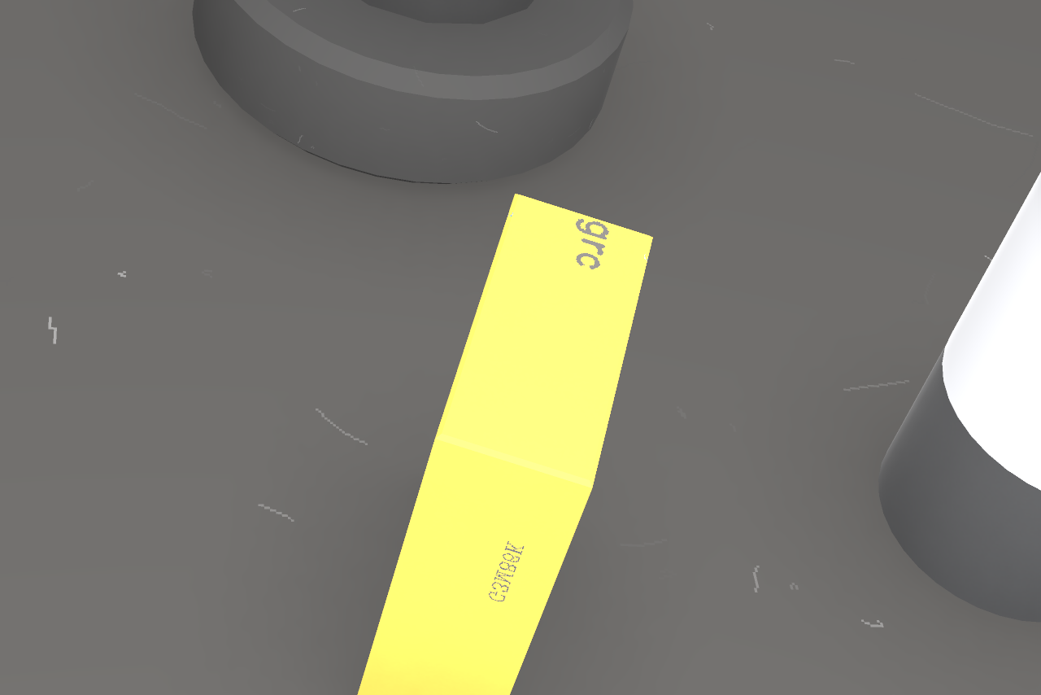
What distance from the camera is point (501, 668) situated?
0.37 meters

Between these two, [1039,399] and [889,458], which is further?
[889,458]

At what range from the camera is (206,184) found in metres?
0.48

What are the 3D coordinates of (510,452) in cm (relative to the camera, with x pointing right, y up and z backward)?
(-0.2, -1.7, -33.2)

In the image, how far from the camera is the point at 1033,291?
0.40 metres

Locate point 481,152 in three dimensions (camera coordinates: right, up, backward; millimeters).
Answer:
(-10, 48, -492)

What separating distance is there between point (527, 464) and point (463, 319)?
0.14 m

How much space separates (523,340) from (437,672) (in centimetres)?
6.8

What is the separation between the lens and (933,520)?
442mm

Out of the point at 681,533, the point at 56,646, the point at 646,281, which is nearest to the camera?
the point at 56,646

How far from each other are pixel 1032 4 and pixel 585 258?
305mm

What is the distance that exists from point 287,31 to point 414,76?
0.03m

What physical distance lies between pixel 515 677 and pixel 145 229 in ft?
0.51

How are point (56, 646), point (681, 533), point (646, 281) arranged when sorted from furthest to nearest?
point (646, 281) → point (681, 533) → point (56, 646)

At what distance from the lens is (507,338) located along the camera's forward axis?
35.0cm

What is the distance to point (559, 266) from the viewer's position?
365 millimetres

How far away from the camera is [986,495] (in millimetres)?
427

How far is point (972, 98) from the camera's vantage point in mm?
579

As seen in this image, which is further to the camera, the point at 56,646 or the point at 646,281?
the point at 646,281

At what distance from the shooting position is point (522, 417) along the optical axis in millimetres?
338

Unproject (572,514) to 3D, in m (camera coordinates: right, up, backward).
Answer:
(0.009, -0.028, -0.337)

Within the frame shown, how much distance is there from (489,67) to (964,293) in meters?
0.14

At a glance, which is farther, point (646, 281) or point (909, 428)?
point (646, 281)
